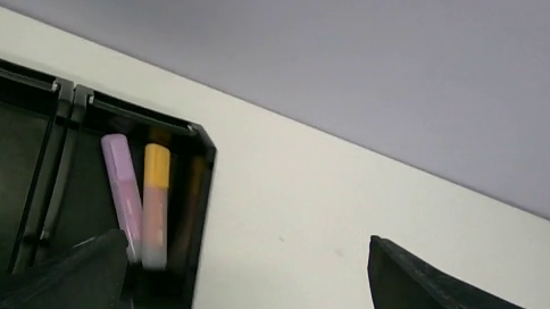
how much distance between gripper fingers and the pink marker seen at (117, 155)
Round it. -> 29 centimeters
